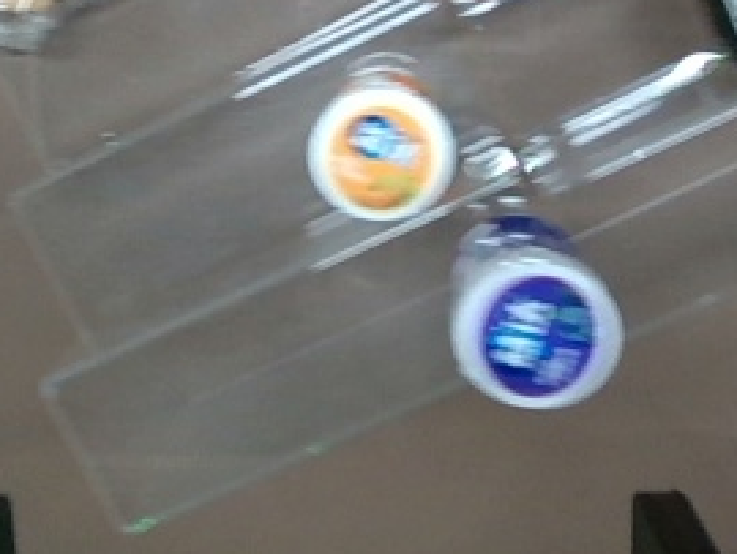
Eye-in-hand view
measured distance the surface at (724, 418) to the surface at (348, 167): 32.3 centimeters.
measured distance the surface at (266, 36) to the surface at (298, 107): 4.3 centimeters.
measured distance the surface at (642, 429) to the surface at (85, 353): 33.0 centimeters.
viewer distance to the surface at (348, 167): 42.2 centimeters.
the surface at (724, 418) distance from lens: 62.5 centimeters.
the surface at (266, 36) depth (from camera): 57.5 centimeters.
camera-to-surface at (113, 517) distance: 66.1 centimeters.
